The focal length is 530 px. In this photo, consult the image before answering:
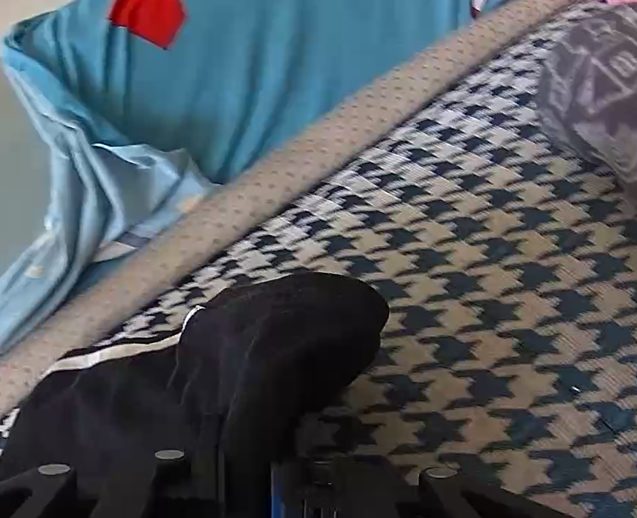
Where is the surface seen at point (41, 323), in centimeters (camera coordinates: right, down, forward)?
(-16.9, 3.8, 29.2)

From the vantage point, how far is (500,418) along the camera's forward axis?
0.585 feet

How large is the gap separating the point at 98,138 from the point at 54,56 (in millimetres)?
65

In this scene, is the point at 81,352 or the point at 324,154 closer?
the point at 81,352

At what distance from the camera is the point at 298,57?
34.2cm

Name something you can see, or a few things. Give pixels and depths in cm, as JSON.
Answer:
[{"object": "black garment", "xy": [274, 339], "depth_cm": 14.1}]

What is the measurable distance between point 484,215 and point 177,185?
181mm

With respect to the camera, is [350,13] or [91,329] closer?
[91,329]

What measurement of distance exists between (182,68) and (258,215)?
108mm

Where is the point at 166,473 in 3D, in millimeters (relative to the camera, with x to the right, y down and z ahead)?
(-27, 39, 88)

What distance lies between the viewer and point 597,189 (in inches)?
9.11

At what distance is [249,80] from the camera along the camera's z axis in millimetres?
333

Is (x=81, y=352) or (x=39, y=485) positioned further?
(x=81, y=352)

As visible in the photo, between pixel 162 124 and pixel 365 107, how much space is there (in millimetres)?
132

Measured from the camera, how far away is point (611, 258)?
20.4cm

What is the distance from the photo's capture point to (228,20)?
1.057 feet

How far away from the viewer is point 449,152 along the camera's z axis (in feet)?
0.965

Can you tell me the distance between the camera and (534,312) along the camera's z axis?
203mm
